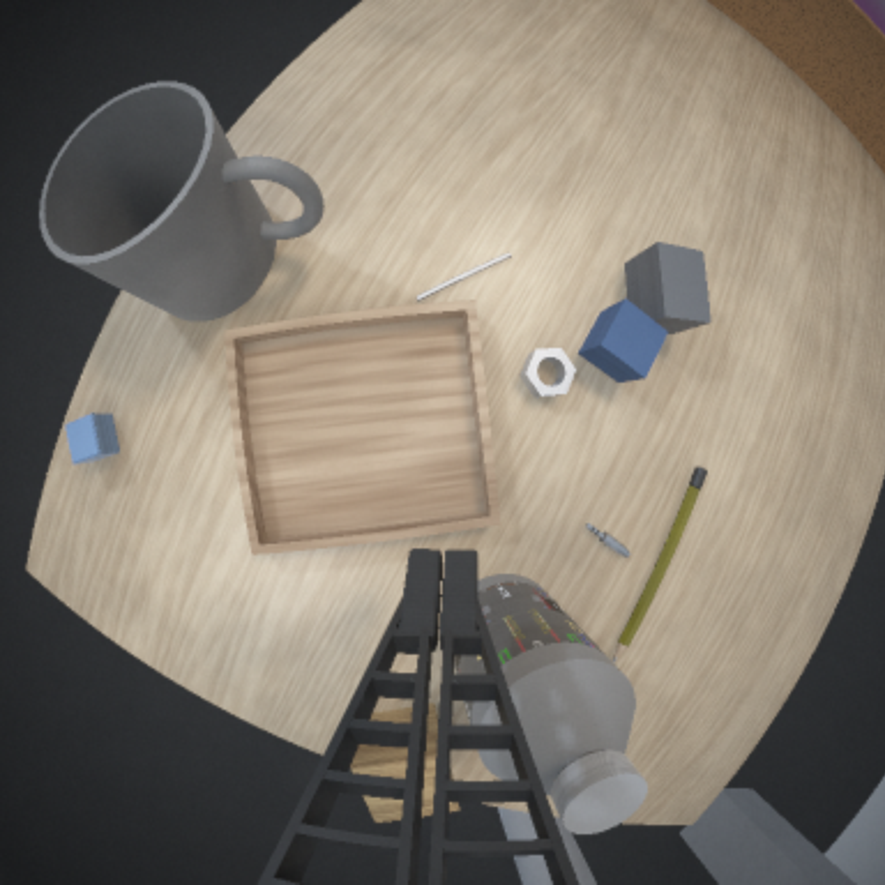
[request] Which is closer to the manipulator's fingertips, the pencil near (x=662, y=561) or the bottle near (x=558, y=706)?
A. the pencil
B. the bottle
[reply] B
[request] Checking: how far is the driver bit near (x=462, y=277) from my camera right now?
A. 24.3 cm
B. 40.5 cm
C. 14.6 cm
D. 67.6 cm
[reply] A
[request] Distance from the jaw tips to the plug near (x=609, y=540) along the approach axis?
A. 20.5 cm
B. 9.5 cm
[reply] B
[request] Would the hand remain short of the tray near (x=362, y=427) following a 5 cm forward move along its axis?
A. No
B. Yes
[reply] B
